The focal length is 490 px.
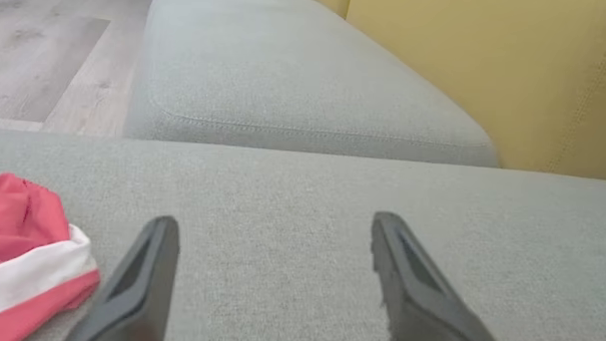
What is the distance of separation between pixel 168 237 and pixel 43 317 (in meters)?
0.18

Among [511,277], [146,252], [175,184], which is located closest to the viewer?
[146,252]

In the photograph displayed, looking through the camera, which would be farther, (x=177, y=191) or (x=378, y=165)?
(x=378, y=165)

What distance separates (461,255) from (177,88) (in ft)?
1.52

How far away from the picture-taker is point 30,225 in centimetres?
28.7

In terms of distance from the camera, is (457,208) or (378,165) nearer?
(457,208)

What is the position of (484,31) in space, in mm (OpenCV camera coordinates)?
(330, -253, 922)

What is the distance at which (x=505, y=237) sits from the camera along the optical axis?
1.322ft

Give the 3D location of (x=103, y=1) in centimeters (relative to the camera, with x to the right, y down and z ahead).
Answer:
(-108.0, -91.6, 260.6)

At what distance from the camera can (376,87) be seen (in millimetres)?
796

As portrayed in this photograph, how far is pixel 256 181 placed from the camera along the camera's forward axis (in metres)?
0.42

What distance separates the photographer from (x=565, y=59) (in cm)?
73.2

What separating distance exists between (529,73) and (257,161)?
1.761 feet

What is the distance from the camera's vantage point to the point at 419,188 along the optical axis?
464 mm

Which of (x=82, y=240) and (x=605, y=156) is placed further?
(x=605, y=156)

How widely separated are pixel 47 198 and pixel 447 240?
286 mm

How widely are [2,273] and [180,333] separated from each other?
9.5cm

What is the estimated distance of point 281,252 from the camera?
0.33m

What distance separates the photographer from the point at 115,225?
0.32 metres

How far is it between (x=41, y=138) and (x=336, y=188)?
0.28 metres

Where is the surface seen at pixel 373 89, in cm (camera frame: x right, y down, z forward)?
(10.9, -12.6, 78.3)

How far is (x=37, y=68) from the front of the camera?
1568 millimetres

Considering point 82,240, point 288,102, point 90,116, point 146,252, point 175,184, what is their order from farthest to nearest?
point 90,116 → point 288,102 → point 175,184 → point 82,240 → point 146,252
